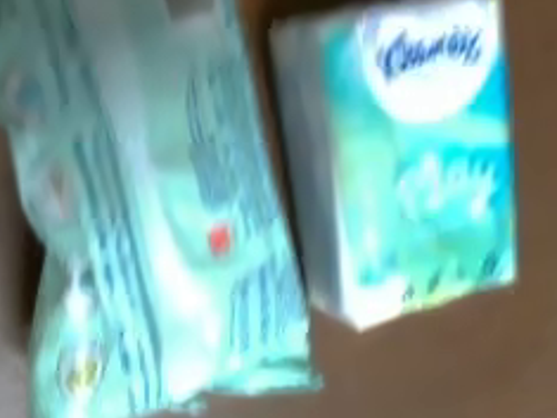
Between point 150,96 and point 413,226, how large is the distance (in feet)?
0.240

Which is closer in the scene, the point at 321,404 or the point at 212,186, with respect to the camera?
the point at 212,186

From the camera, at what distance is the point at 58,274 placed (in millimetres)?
142

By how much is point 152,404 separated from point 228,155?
0.181 ft

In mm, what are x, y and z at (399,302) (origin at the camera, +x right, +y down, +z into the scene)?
(28, 23, 192)

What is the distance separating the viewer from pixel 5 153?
0.572 ft

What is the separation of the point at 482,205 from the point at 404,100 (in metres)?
0.035

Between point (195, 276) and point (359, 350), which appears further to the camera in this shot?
point (359, 350)

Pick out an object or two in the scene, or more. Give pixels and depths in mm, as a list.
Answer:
- pale green wipes pack [148, 195]: 153 mm
- small tissue pack [399, 153]: 185 mm

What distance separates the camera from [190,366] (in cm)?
16.2

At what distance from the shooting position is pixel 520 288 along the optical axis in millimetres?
249

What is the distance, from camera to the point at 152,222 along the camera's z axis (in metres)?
0.154

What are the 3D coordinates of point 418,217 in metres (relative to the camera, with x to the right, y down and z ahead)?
(0.032, 0.002, 0.190)

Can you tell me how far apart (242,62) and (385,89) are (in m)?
0.033

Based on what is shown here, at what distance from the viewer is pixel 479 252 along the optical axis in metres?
0.202

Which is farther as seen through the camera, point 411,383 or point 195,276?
point 411,383

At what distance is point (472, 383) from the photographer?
0.810 feet

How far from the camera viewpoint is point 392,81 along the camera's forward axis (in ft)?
0.595
